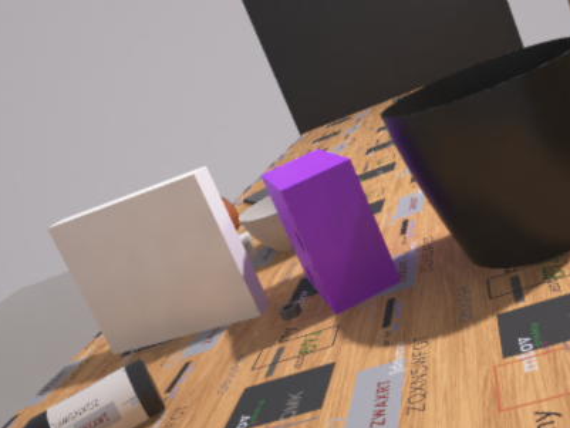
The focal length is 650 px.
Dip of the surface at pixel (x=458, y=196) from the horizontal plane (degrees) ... 80°
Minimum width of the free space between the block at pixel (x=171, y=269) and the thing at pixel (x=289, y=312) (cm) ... 4.0 cm
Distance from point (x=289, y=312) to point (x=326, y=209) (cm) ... 12.0 cm
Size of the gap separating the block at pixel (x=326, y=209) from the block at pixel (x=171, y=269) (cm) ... 5.0 cm
